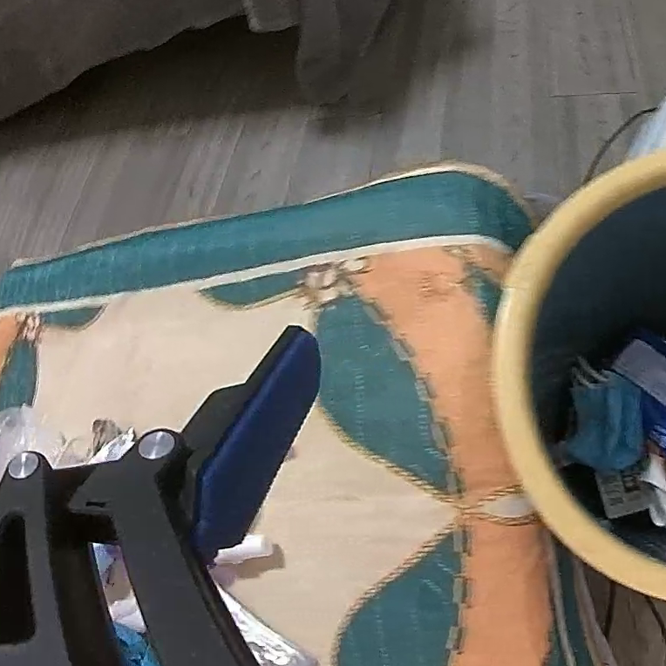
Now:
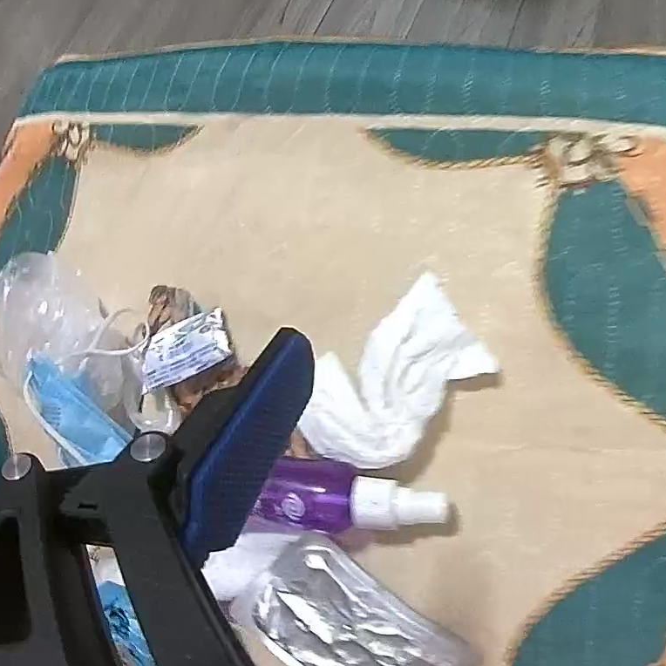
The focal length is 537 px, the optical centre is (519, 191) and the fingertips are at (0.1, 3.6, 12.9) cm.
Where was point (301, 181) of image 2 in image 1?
[168, 334]
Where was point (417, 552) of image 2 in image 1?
[261, 582]
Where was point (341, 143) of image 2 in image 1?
[187, 302]
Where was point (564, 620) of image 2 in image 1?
[361, 631]
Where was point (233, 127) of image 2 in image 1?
[124, 302]
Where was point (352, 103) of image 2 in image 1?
[189, 272]
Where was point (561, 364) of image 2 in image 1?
[329, 437]
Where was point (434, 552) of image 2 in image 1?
[270, 581]
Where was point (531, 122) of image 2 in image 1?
[296, 262]
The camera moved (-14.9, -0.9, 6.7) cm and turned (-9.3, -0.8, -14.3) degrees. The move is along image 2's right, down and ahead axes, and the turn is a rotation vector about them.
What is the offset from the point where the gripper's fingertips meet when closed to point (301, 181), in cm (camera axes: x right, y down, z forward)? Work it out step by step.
In image 1: (168, 334)
Lens distortion: too large to triangulate
Depth by eye ~ 25.9 cm
Right of the camera ~ -11.2 cm
Down from the camera ~ -0.5 cm
From the fingertips = (right, down, depth) - fingertips = (-11.2, -0.5, 25.9) - (0.1, 3.6, 12.9) = (-11.3, -4.1, 13.0) cm
Would the fingertips close on that exact spot? no
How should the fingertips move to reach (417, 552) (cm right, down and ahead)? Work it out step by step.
In image 1: (261, 582)
Lens distortion: too large to triangulate
Depth by eye ~ 18.8 cm
Right of the camera ~ -4.4 cm
Down from the camera ~ 15.4 cm
From the fingertips = (right, down, depth) - fingertips = (-4.4, 15.4, 18.8) - (0.1, 3.6, 12.9) = (-4.5, 11.8, 5.9) cm
Would the fingertips close on that exact spot? no
